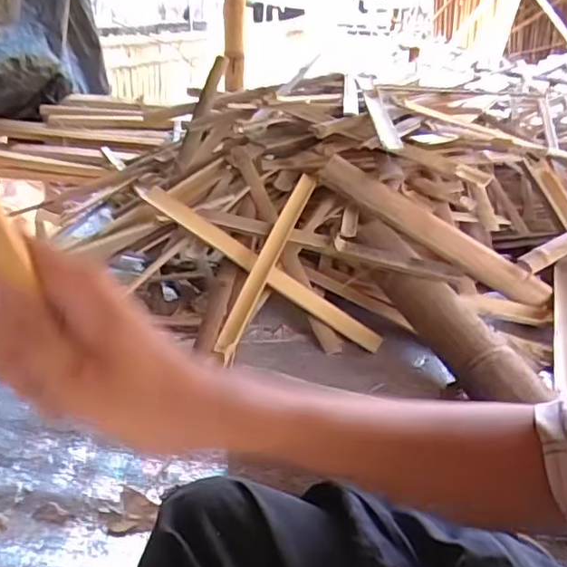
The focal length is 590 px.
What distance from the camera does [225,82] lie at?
6.909 feet

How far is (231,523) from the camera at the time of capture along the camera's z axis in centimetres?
50.5

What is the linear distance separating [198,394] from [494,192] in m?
1.165

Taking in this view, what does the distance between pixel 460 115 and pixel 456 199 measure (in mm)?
198

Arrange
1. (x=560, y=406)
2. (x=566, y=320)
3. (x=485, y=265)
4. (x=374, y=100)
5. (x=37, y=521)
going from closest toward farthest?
(x=560, y=406)
(x=37, y=521)
(x=566, y=320)
(x=485, y=265)
(x=374, y=100)

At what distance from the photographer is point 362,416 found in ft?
1.173

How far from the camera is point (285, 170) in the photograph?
1.218 meters

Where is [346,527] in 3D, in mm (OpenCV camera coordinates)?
(53, 205, 500)

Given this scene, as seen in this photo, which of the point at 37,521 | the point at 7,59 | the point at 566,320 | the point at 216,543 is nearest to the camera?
the point at 216,543

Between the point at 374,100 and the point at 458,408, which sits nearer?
the point at 458,408

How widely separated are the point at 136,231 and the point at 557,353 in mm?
803

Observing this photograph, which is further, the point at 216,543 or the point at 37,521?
the point at 37,521

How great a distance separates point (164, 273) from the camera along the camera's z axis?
1289 mm

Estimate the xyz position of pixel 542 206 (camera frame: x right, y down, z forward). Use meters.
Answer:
(0.604, -0.181, 1.370)

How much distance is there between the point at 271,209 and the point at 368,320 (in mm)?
304

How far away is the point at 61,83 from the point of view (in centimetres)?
198.5

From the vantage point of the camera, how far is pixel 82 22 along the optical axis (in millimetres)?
1966

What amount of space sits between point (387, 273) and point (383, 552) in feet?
1.956

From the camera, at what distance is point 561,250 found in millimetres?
1106

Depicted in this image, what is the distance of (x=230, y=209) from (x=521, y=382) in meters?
0.647

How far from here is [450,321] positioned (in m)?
0.916

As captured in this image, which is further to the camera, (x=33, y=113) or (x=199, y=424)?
(x=33, y=113)

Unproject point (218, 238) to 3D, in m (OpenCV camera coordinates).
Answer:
(-0.117, -0.081, 1.076)
